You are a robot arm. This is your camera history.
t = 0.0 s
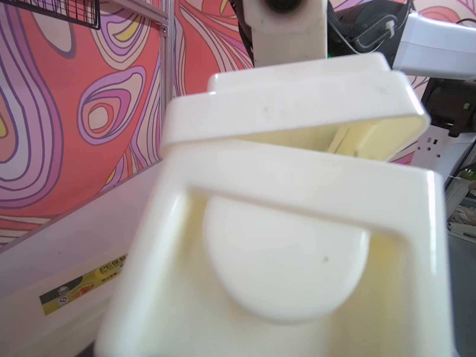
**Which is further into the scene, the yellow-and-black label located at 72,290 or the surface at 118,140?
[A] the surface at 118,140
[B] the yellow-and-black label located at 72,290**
A

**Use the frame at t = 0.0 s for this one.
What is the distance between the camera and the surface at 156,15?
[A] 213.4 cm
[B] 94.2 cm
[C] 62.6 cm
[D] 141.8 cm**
C

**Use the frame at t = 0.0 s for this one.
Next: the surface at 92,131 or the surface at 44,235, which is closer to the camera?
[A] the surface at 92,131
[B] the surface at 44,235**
B

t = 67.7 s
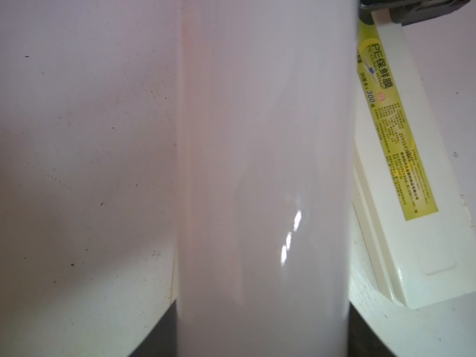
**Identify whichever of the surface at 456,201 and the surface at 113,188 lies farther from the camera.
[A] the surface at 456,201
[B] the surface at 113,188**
B

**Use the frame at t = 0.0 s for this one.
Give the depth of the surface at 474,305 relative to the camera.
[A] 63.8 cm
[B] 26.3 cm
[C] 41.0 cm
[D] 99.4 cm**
C

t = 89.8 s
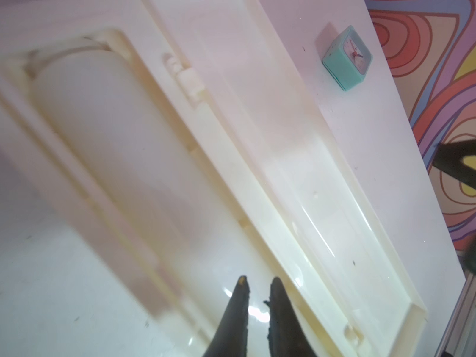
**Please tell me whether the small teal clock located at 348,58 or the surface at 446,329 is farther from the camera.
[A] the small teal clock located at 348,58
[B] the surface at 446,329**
B

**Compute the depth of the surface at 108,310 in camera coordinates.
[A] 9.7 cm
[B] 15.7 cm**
B

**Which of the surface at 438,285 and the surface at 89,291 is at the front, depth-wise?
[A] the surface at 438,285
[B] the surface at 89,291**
B

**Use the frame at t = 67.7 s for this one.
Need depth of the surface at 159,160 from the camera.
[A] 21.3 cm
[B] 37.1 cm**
A

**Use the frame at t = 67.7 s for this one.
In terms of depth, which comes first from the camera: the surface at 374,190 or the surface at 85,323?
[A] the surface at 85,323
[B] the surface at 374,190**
B

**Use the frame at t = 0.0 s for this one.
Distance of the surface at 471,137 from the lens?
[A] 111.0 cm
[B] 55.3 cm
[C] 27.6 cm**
C

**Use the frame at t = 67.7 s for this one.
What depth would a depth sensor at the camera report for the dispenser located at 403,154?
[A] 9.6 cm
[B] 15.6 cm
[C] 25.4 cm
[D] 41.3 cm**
B

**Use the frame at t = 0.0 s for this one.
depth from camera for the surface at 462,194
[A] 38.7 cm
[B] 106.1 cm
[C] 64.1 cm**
C

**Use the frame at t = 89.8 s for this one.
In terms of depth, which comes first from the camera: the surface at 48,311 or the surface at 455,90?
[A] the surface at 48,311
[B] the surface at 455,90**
A

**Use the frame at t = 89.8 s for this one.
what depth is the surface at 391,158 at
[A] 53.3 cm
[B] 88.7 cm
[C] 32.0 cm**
C

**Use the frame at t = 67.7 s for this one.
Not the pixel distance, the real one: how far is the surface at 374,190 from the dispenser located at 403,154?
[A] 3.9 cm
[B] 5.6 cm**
A

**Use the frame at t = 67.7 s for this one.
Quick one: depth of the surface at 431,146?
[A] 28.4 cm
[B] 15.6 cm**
B

